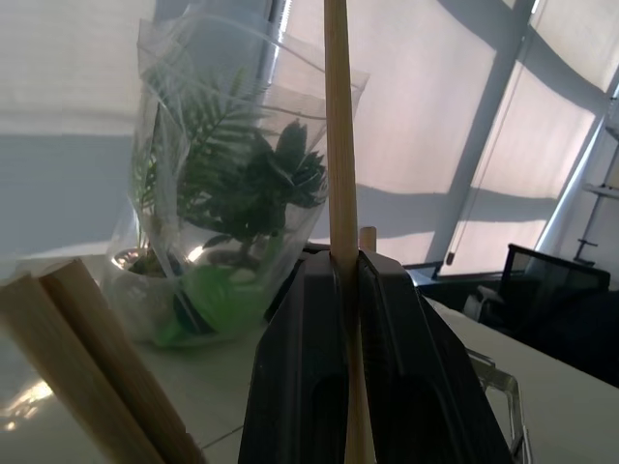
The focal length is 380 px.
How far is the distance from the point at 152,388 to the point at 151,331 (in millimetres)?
321

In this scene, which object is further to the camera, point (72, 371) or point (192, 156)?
point (192, 156)

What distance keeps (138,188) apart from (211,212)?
0.235ft

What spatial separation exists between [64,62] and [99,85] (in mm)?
54

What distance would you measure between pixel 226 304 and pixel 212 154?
156 millimetres

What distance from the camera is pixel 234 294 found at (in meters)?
0.39

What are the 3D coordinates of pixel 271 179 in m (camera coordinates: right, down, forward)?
(-0.033, -0.050, 0.349)

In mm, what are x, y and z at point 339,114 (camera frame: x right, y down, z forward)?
(8, -29, 93)

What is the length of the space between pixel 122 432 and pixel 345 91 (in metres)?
0.10

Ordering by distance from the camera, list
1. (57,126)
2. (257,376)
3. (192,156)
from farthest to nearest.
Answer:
(57,126), (192,156), (257,376)

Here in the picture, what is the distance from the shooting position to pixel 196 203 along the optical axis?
32.6 centimetres

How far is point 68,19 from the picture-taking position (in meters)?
0.55

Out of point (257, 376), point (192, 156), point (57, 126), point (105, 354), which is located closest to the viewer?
point (257, 376)

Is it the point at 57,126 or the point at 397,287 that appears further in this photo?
the point at 57,126

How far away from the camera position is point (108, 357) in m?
0.09

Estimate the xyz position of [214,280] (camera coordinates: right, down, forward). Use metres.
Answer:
(-0.088, 0.044, 0.363)

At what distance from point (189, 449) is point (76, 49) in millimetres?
665

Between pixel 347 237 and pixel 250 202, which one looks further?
pixel 250 202

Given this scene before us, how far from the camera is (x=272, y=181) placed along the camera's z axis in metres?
0.35

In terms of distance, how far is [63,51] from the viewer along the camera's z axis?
559 millimetres

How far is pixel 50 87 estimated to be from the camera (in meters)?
0.57

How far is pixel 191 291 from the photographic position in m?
0.35

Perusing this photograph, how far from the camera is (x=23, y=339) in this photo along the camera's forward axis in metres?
0.08
